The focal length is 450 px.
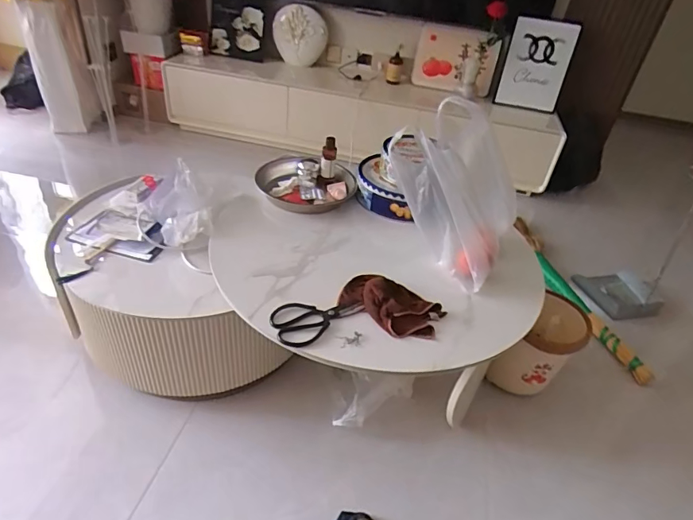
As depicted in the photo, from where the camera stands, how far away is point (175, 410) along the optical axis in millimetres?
1151

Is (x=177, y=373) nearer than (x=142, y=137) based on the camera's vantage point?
Yes

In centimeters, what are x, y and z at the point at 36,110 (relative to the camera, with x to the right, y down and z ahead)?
(-150.6, -72.7, 220.3)

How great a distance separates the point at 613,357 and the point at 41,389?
1.675 meters

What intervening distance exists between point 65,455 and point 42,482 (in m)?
0.065

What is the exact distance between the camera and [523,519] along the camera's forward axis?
3.282ft

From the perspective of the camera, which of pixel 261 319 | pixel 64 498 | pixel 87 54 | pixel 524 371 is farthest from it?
pixel 87 54

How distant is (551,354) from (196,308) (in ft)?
2.966

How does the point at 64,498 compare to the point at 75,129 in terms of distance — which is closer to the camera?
the point at 64,498

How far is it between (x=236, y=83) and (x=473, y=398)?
69.94 inches

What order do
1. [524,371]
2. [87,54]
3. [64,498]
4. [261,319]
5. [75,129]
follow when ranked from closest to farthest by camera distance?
[261,319]
[64,498]
[524,371]
[87,54]
[75,129]

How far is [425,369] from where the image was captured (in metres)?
0.825

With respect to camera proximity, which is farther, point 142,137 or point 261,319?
point 142,137

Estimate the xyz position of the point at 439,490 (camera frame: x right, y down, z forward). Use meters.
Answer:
(0.216, 0.533, 1.049)

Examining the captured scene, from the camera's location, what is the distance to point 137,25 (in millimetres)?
2083

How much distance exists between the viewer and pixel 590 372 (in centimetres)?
147.7

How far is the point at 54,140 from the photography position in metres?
2.142

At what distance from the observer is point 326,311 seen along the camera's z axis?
0.896 metres

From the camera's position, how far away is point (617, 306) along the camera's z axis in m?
1.648

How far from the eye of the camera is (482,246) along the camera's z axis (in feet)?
3.349

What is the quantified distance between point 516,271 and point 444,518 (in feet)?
1.899

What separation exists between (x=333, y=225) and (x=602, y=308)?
1.110 metres

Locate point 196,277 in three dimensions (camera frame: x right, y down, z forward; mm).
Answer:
(-362, 41, 1098)
